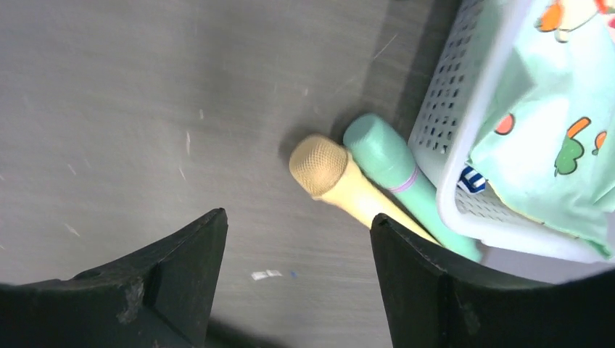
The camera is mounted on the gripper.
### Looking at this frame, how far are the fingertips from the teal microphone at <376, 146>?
5.0in

